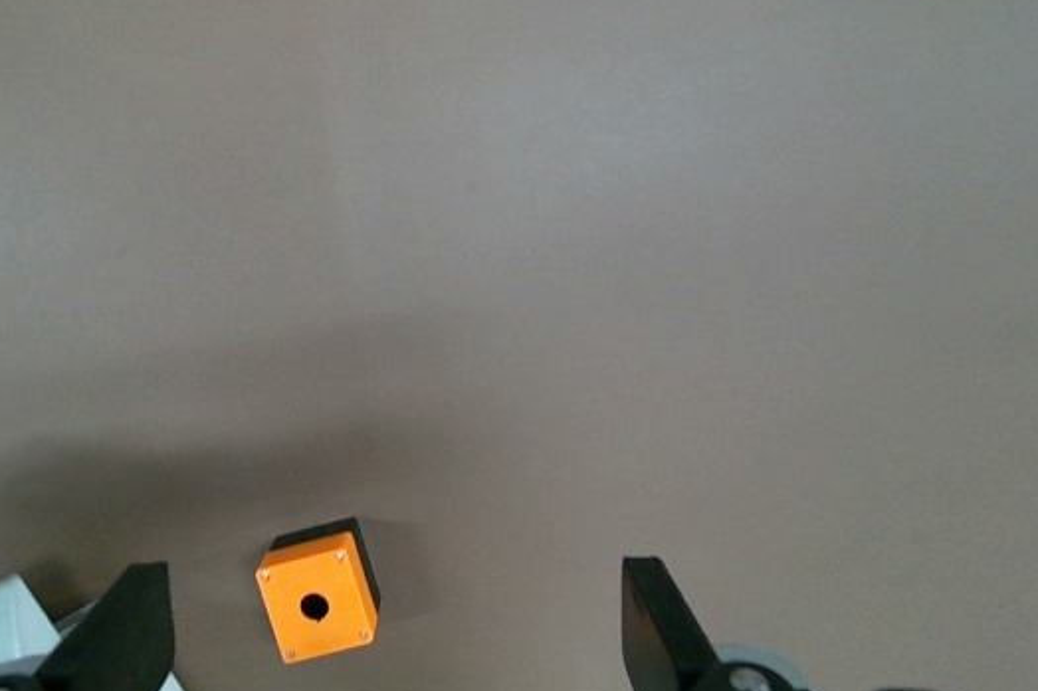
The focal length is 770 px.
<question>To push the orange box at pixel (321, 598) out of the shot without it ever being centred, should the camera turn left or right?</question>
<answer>right</answer>
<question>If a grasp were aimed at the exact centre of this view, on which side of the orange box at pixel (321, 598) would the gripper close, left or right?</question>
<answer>right</answer>
